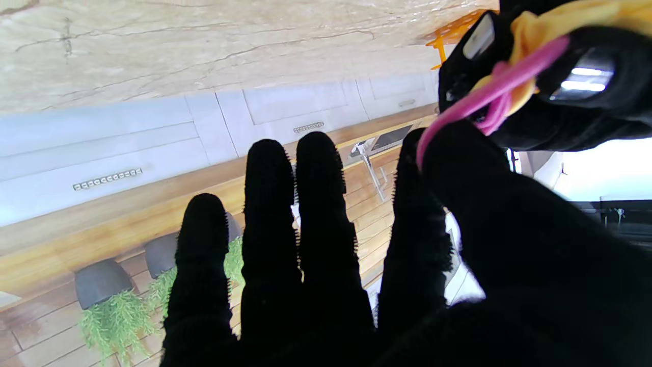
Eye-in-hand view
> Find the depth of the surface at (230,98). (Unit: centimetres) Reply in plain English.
The range from the camera to the surface at (230,98) is 48.1 centimeters.
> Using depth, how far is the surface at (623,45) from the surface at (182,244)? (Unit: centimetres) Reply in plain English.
As the crow flies, the surface at (623,45) to the surface at (182,244) is 16.6 centimeters.
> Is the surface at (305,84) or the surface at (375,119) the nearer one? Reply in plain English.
When the surface at (305,84) and the surface at (375,119) are compared by distance to the camera, the closer is the surface at (305,84).
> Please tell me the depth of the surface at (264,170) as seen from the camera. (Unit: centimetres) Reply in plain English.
The picture puts the surface at (264,170) at a depth of 11.4 centimeters.
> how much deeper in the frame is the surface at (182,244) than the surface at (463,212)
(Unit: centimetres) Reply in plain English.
The camera's distance to the surface at (182,244) is greater than its distance to the surface at (463,212) by 5.4 centimeters.
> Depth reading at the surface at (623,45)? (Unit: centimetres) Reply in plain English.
In camera coordinates, the surface at (623,45) has a depth of 7.6 centimeters.
